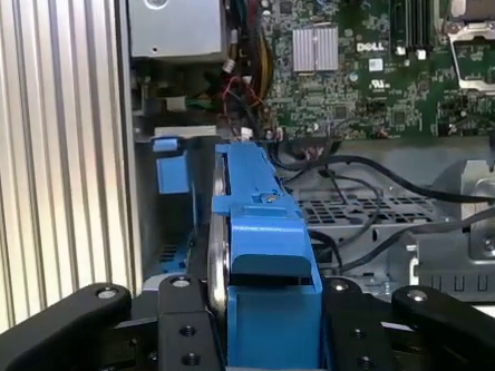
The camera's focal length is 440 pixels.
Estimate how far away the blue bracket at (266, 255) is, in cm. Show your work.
Actual size ≈ 2.0 cm
Edge pixels: (230, 260), (312, 251)
Size in pixels = √((312 - 230)² + (260 - 251)²) = 82 px
Distance = focal length × actual size / size in pixels = 440 × 2.0 / 82 = 10.7 cm
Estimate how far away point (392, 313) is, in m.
0.109
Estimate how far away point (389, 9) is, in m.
0.434
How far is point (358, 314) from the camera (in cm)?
9.8
